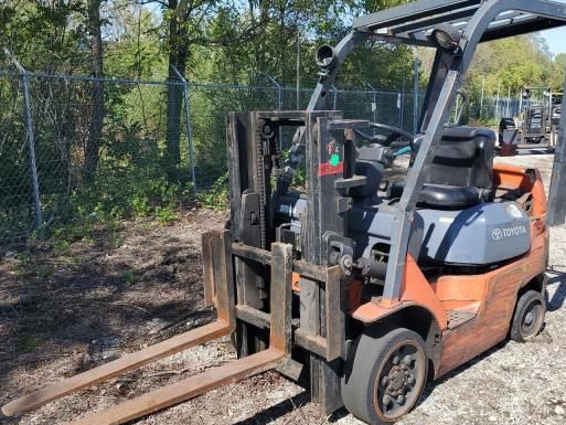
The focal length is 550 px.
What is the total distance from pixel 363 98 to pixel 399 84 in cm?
309

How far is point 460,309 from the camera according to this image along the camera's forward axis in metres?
3.88

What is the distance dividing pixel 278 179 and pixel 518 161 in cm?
1611

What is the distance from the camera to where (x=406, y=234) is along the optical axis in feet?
10.2

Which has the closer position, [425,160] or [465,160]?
[425,160]

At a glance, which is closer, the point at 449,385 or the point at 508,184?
the point at 449,385

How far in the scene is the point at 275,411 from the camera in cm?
353

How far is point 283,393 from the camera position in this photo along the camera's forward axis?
373 centimetres

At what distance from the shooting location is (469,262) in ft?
12.5

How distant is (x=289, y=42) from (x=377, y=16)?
32.9 feet

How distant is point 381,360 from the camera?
10.4ft

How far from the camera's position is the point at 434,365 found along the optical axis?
3577 mm

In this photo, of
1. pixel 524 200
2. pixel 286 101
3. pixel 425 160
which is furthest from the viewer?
pixel 286 101

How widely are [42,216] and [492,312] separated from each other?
6.38m

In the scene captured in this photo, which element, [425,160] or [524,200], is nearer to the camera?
[425,160]

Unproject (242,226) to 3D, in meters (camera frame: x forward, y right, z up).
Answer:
(3.58, -0.27, -0.09)

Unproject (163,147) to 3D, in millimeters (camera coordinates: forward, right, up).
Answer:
(10271, -2203, 1202)

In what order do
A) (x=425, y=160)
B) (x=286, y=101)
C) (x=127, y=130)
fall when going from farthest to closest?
(x=286, y=101) > (x=127, y=130) > (x=425, y=160)

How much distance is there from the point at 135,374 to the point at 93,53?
7.07m

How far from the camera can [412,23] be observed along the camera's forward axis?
13.9 feet

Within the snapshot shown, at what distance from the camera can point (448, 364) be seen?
3.70m

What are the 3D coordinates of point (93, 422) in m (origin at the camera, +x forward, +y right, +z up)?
(2.58, -0.89, -0.99)

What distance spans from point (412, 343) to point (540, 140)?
21.5 m
